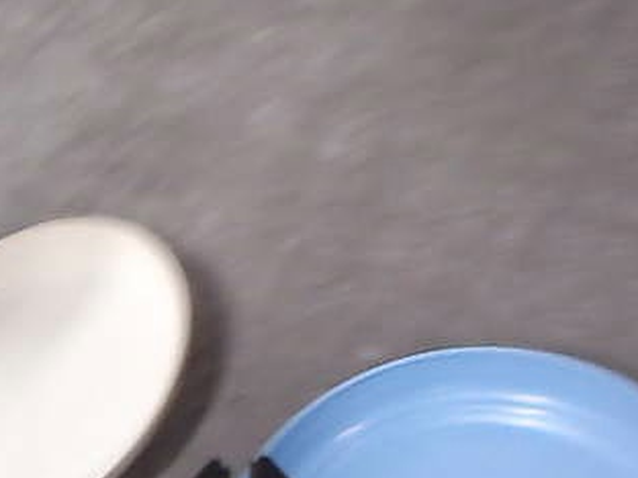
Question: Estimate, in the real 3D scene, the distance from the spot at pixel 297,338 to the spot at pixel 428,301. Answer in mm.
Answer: Just about 65 mm.

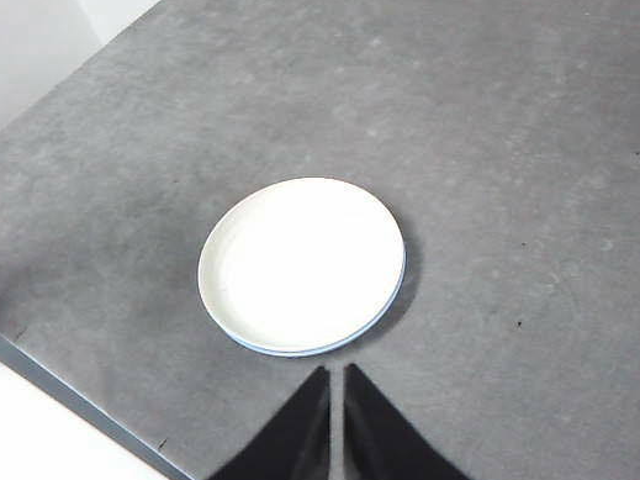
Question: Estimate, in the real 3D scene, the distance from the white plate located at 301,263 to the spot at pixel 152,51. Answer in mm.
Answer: Just about 493 mm.

